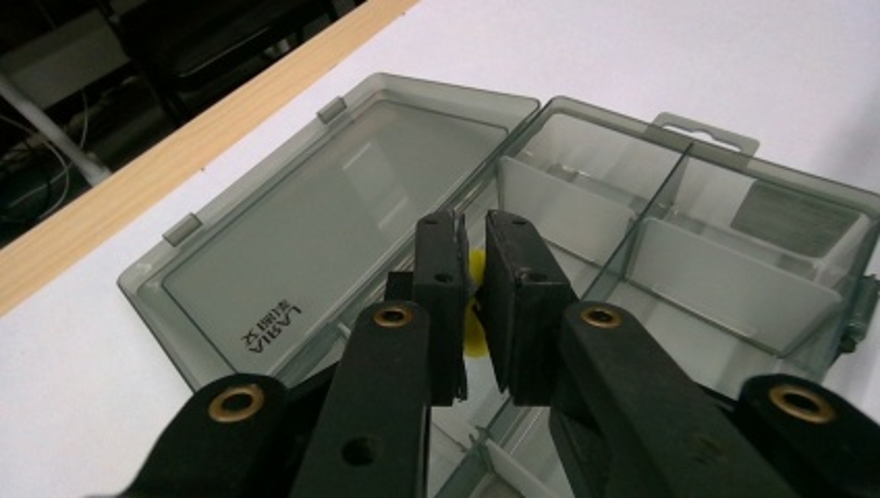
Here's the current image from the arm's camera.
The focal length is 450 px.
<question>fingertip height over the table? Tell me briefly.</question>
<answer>I'd estimate 8.7 cm.</answer>
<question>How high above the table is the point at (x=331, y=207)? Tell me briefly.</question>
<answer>Its height is 0.0 cm.</answer>
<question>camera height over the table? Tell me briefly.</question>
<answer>The camera is at 17.8 cm.</answer>
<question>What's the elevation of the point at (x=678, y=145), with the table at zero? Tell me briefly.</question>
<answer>Its height is 3.8 cm.</answer>
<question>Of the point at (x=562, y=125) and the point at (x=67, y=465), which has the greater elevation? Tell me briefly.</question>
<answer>It's the point at (x=562, y=125).</answer>
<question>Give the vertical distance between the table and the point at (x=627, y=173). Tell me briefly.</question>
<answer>Its height is 1.6 cm.</answer>
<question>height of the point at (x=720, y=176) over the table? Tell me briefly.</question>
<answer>Its height is 3.0 cm.</answer>
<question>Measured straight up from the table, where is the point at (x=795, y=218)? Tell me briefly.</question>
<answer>It's 2.3 cm up.</answer>
